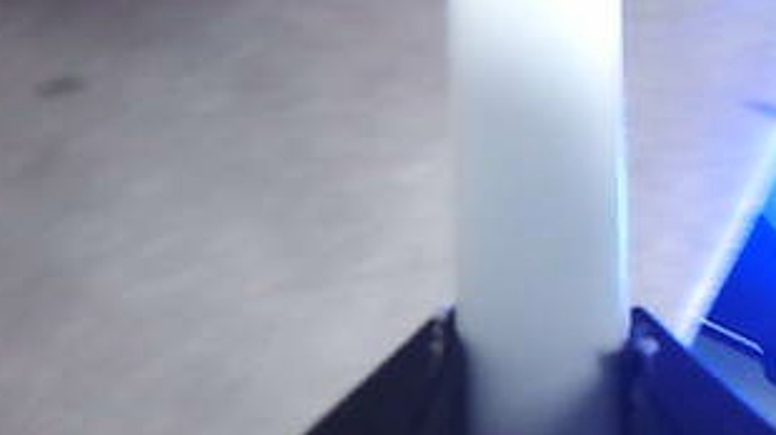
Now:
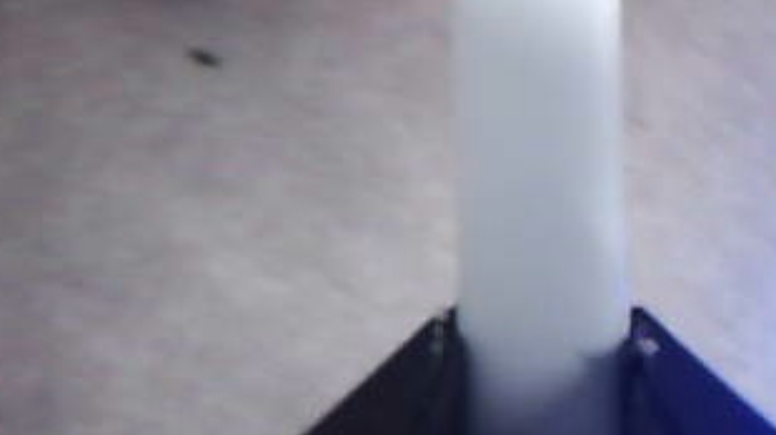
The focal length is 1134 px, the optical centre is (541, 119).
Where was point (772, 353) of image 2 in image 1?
[642, 267]
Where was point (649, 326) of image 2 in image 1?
on the gripper
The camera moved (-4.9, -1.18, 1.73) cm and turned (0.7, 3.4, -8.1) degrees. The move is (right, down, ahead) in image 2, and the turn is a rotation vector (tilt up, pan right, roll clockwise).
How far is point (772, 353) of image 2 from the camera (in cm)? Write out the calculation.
Same point in image 1: (642, 267)
Lens distortion: small
Corrected for the turn = (642, 267) rotated by (-0.7, -3.4, 8.1) degrees = (552, 289)
Shift in x = 552 - 772 = -220 px
Pixels from centre = 552 - 541 = 11 px
Depth = (focal length * move right - pixels from centre * move ahead) / shift = (1134 * (-4.9) - 11 * 1.73) / (-220) = (-5556.6 - 19.03) / (-220) = -5575.63 / (-220) = 25.3 cm
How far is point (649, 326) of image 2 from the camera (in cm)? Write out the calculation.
Same point in image 1: it moves with the camera, so can't triangulate
Depth by eye ≈ 12.5 cm
